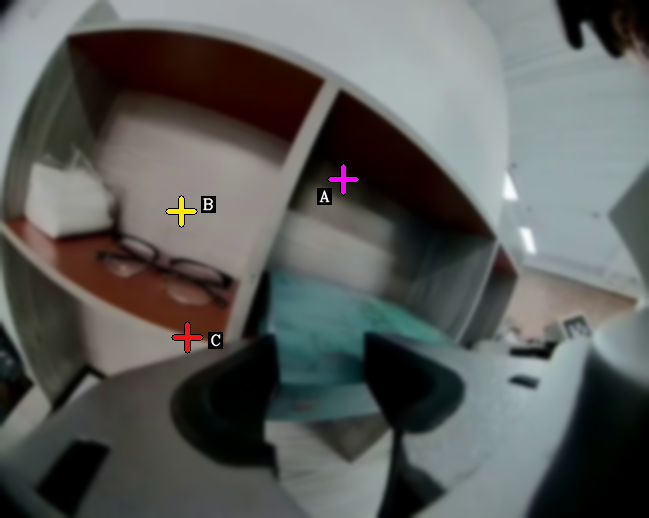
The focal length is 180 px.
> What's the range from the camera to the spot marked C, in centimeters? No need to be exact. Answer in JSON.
{"value_cm": 10}
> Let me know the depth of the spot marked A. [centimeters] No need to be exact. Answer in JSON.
{"value_cm": 24}
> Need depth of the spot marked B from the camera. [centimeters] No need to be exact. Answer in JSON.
{"value_cm": 18}
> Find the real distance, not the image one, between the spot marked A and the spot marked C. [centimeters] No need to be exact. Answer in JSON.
{"value_cm": 26}
